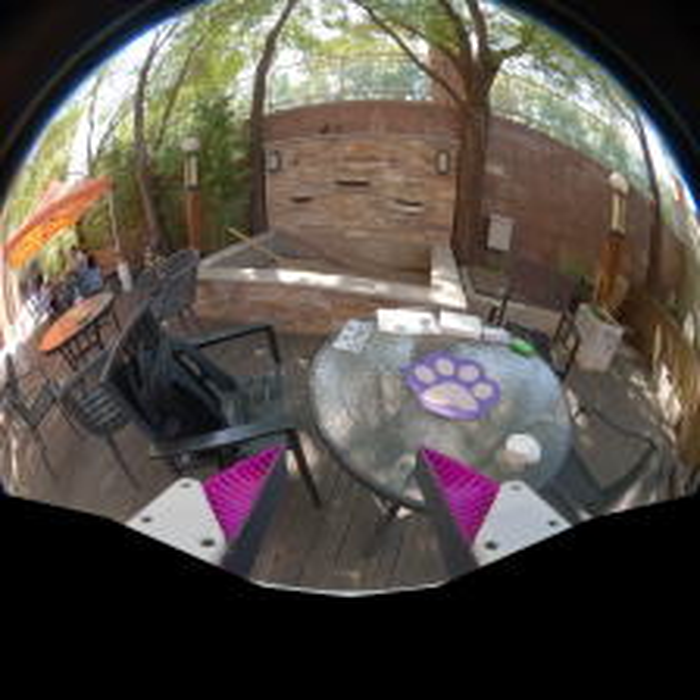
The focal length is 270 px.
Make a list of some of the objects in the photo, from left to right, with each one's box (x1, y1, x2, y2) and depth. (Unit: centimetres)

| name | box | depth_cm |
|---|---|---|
| black chair | [103, 306, 322, 506] | 107.7 |
| black backpack | [128, 328, 238, 441] | 64.1 |
| black chair | [138, 247, 203, 334] | 153.8 |
| lamp post | [181, 138, 203, 250] | 219.9 |
| white paper | [334, 319, 372, 353] | 89.5 |
| white paper | [378, 309, 441, 334] | 98.2 |
| purple paw mat | [406, 353, 500, 419] | 71.3 |
| black chair | [488, 259, 581, 381] | 149.6 |
| white electrical box | [488, 216, 512, 250] | 299.2 |
| white round object | [506, 434, 541, 466] | 49.3 |
| green object | [509, 338, 534, 356] | 84.2 |

